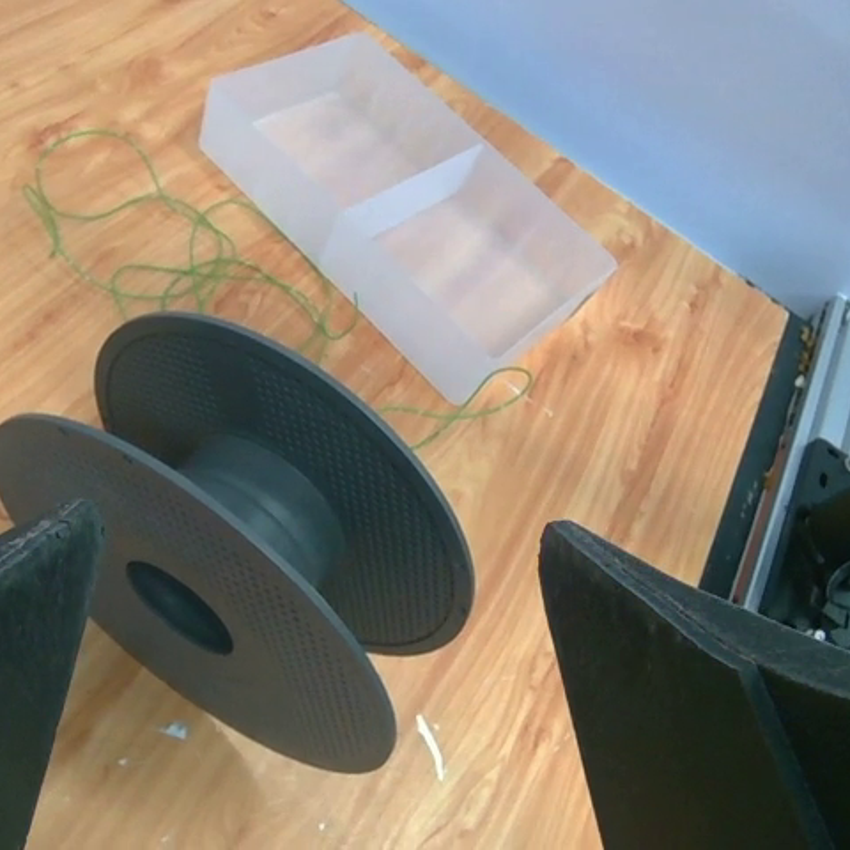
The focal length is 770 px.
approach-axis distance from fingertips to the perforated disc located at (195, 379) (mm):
128
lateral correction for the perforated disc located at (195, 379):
left
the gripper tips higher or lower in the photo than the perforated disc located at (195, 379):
lower
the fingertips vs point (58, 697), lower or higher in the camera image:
higher
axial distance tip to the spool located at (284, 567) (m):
0.03
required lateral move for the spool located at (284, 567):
left
